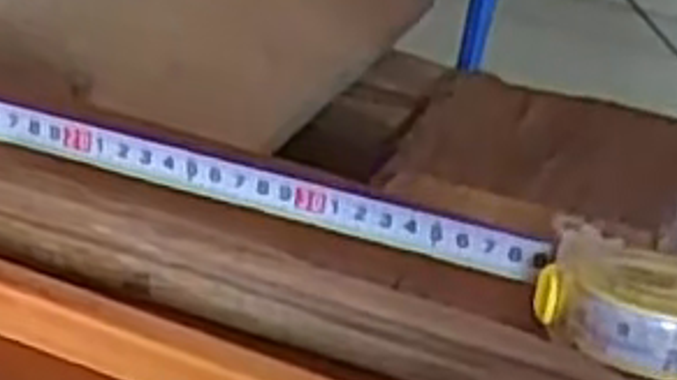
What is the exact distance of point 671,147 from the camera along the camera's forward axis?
4.571 feet

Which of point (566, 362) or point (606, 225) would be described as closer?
point (566, 362)

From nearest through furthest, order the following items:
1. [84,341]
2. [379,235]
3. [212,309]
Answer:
[84,341]
[212,309]
[379,235]

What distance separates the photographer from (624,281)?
1.512ft

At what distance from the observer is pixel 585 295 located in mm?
457

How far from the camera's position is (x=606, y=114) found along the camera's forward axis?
145.7 centimetres

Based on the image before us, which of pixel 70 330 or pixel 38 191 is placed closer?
pixel 70 330

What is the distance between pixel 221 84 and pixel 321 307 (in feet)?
3.338

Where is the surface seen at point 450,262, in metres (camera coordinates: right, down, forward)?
(0.042, 0.028, 0.516)

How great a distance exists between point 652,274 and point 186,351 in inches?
6.51

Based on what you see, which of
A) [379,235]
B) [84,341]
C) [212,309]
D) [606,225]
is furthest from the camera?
[606,225]

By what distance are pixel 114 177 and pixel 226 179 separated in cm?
5.0

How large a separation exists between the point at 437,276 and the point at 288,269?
0.084 meters

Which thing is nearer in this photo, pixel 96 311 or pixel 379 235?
pixel 96 311

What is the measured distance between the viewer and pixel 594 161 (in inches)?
54.24

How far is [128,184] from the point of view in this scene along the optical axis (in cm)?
55.1

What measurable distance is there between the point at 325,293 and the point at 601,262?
9.7 centimetres

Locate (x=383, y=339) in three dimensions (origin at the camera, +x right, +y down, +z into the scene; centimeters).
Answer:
(1.4, 4.8, 43.6)

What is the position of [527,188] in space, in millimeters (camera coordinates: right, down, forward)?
(177, 0, 1305)

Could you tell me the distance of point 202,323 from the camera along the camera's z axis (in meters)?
0.454

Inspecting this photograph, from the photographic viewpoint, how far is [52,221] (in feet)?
1.530

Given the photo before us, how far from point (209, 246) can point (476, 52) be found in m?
1.464

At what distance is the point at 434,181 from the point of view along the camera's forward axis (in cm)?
120.5
